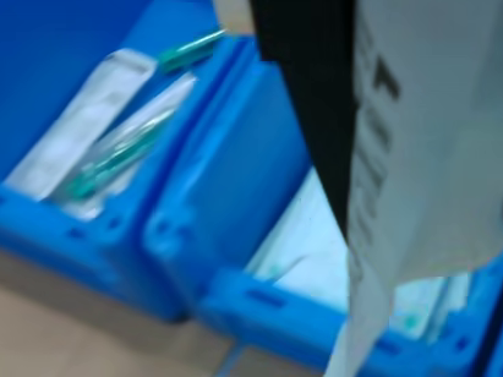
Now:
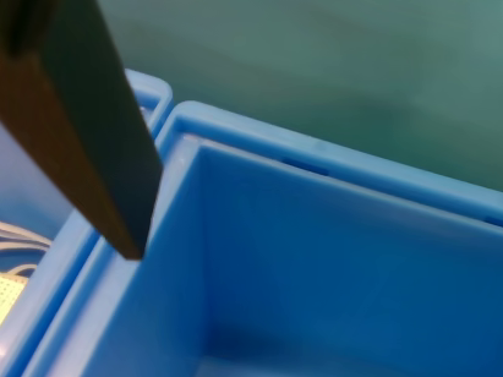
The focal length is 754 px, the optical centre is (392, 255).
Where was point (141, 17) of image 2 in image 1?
out of view
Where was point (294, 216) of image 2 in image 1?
out of view
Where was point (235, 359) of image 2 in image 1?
out of view
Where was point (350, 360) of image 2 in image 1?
out of view
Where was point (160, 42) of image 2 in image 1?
out of view
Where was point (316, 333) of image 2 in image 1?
out of view
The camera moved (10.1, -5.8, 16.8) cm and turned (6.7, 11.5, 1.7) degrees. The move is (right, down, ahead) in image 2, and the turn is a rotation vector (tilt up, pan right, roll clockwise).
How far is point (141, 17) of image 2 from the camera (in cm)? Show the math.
Same point in image 1: out of view, so can't triangulate
Depth by eye: about 36.9 cm
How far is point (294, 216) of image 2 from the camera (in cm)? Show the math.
Same point in image 1: out of view, so can't triangulate
Depth by eye: about 24.3 cm
